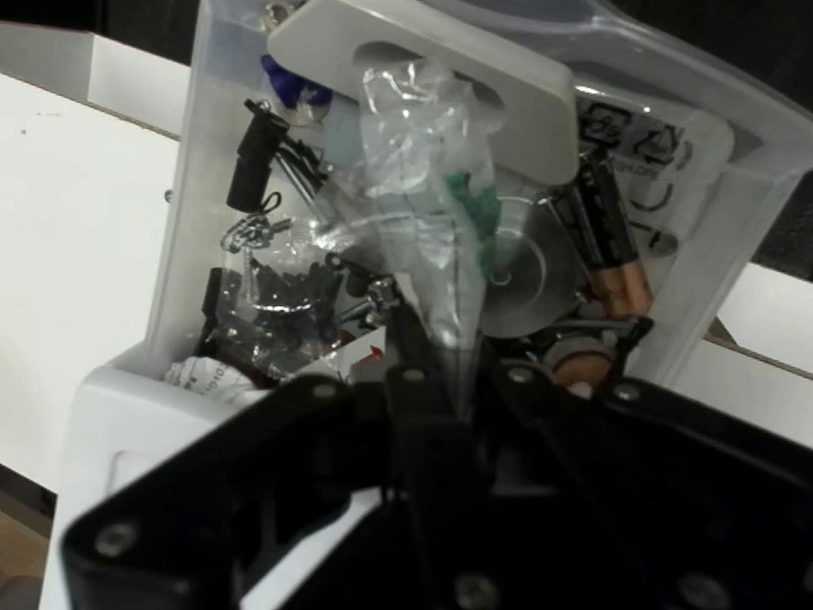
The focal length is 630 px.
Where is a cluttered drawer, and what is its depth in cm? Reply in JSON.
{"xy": [516, 189], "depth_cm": 19.1}
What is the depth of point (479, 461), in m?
0.094
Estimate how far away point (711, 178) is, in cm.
17.6
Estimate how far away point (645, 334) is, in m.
0.190
